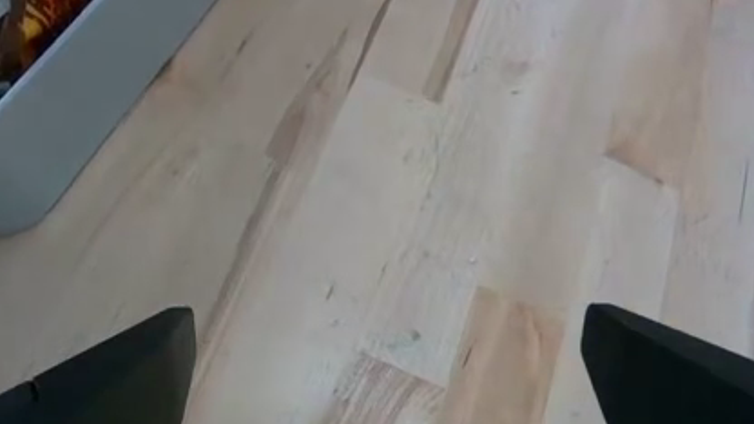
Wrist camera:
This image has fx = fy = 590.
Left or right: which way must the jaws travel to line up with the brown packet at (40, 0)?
left
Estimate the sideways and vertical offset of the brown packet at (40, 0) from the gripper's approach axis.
left 105mm; up 60mm
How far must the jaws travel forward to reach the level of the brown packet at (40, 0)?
about 101mm
